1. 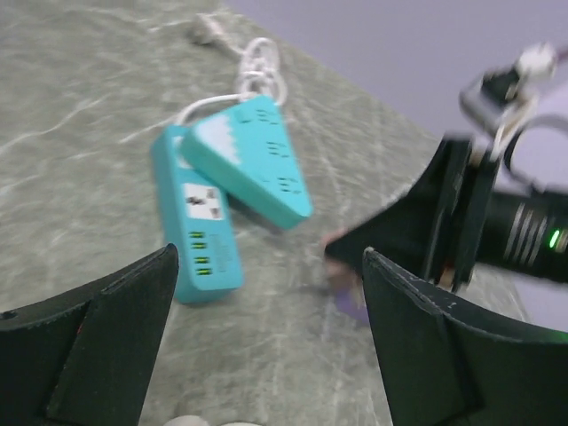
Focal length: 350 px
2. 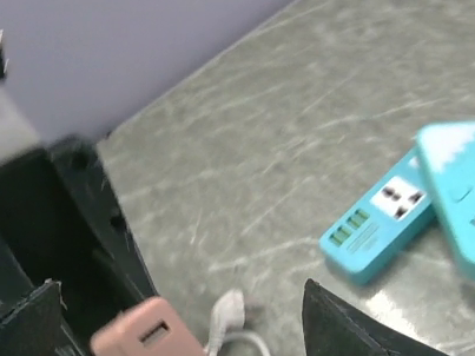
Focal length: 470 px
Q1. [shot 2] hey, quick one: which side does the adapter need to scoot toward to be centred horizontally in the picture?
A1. left

